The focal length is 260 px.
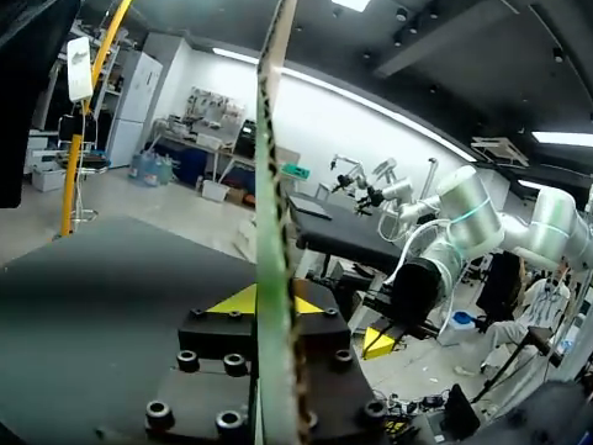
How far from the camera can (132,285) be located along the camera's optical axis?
1.368 ft

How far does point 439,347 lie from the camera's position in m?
1.989

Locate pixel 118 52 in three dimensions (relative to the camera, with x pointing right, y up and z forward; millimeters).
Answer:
(-2636, 2524, 2609)

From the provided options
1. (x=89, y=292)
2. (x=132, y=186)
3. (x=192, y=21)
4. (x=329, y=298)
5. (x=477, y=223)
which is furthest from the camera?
(x=192, y=21)

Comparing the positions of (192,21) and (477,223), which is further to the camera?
(192,21)

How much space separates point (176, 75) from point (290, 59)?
7.103ft

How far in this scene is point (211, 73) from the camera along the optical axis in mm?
4126

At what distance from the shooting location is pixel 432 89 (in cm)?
407.9

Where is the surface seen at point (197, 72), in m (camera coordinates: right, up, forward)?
(-1.832, 2.844, 4.090)

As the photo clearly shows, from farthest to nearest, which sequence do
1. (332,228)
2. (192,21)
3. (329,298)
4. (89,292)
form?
(192,21)
(332,228)
(329,298)
(89,292)

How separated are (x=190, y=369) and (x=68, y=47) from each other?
3.614 ft

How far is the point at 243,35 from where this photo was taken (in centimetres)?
378.6

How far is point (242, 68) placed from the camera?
164.30 inches

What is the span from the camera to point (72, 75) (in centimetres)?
52.6

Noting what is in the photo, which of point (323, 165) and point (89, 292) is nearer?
point (89, 292)

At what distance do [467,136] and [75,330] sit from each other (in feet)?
20.893

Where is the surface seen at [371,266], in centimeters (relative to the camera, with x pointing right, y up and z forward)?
(42.7, -25.6, 142.3)

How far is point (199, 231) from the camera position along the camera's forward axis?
2645mm

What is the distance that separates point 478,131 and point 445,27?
3.669 m

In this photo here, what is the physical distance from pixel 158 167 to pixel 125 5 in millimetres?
3035

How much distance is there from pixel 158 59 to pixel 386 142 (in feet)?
15.111

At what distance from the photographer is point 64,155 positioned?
3.471ft
